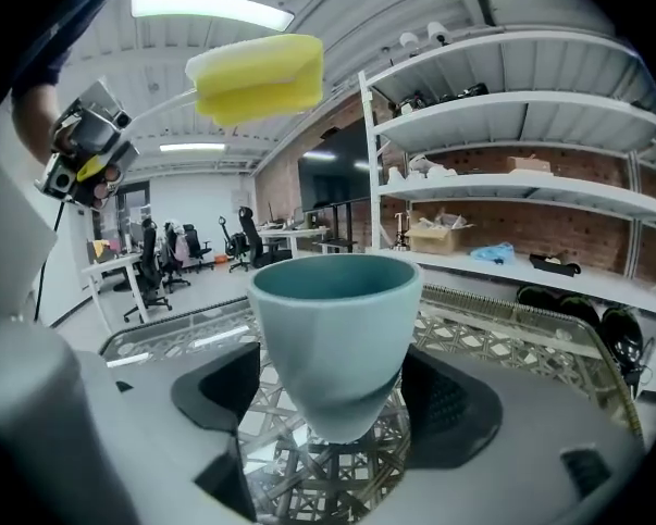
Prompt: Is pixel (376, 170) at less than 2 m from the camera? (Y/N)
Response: Y

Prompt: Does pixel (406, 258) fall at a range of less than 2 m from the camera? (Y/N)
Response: Y

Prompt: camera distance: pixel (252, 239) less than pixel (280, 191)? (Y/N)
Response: Y

